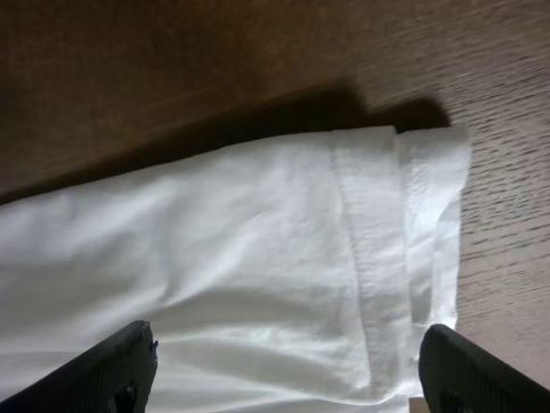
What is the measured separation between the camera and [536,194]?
0.15m

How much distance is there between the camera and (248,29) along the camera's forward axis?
4.52 inches

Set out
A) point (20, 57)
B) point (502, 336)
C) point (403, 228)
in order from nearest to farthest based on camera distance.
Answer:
point (20, 57) < point (403, 228) < point (502, 336)

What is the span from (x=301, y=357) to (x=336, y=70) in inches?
5.25

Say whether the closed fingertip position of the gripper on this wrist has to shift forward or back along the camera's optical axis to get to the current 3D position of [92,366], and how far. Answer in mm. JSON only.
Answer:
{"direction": "back", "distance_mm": 26}

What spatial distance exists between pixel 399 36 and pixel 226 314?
0.13m

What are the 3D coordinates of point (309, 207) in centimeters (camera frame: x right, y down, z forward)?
(1.3, 0.0, 14.0)

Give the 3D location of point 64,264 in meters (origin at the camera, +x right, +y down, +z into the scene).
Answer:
(-0.089, 0.025, 0.161)

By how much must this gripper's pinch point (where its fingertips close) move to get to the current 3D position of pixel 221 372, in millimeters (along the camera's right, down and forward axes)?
(-30, 50, 95)

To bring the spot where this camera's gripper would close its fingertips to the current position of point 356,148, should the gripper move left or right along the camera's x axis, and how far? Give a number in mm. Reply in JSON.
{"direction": "right", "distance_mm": 26}

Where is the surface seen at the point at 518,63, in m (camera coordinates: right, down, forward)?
(0.081, -0.048, 0.120)

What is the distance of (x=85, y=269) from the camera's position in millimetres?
161

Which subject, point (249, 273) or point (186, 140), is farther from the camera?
point (249, 273)

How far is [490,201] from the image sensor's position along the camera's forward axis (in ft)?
0.49

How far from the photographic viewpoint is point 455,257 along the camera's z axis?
16.0cm

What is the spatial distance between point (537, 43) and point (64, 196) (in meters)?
0.18

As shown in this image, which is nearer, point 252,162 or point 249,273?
point 252,162

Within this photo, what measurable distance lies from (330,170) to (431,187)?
0.04m

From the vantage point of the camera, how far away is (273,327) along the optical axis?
0.565 ft

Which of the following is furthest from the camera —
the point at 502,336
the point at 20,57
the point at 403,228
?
the point at 502,336

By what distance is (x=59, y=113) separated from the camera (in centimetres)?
12.9

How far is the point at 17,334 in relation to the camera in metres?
0.18

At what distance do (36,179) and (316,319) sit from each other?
0.13 metres

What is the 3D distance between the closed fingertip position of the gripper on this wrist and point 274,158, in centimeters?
6.4

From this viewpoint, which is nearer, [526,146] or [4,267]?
[526,146]

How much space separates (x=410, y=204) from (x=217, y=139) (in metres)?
0.07

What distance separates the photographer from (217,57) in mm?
119
